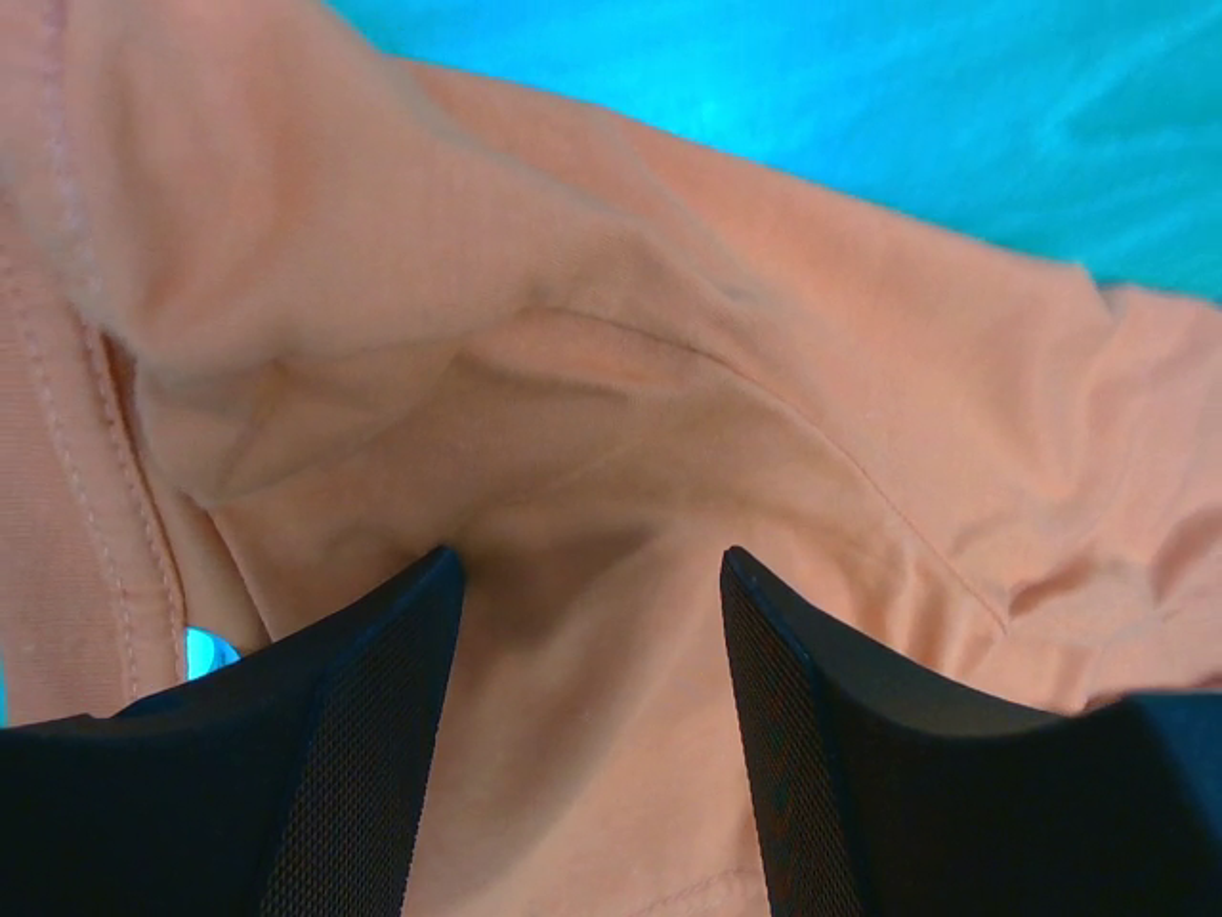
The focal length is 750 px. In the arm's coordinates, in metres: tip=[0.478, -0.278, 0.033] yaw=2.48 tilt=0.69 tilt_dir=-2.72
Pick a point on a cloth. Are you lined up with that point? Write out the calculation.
Cloth: pixel (350, 306)
Going straight down, the gripper lands at: (568, 544)
Offset right in the picture ≈ -0.040 m
Offset up in the picture ≈ 0.051 m
Picture right, in the arm's axes = (cos(yaw), sin(yaw)) = (cos(2.48), sin(2.48)) = (-0.789, 0.614)
Picture up, in the arm's axes = (-sin(yaw), cos(yaw)) = (-0.614, -0.789)
Move = offset right · picture right + offset up · picture up = -0.040 · (-0.789, 0.614) + 0.051 · (-0.614, -0.789) = (0.000, -0.065) m
New position = tip + move = (0.478, -0.278) + (0.000, -0.065) = (0.478, -0.343) m
Length of the move = √(0.000² + (-0.065)²) = 0.065 m
Lined up (within 0.02 m)? 0.065 ≥ 0.02, so no
